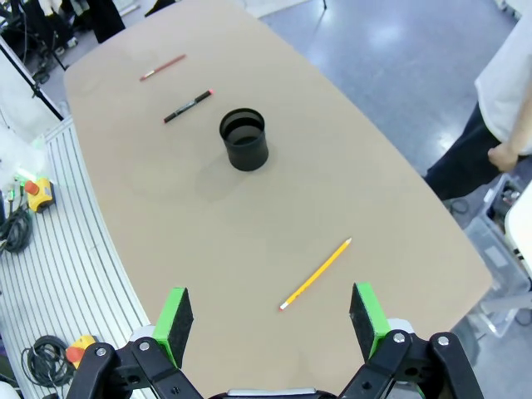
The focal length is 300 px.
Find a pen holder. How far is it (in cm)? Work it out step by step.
Position in the image: (243, 135)
Endpoints: (239, 109), (247, 170)
Apparent span = sqrt((247 - 239)^2 + (170 - 109)^2) = 62 px
True span: about 11.9 cm
Distance from the camera = focal length * true span / apparent span = 300 * 11.9 / 62 = 57.6 cm
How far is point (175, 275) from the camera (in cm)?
53.7
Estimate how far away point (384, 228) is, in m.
0.538
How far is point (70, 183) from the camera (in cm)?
78.4
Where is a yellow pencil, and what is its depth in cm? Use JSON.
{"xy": [344, 245], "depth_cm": 52.7}
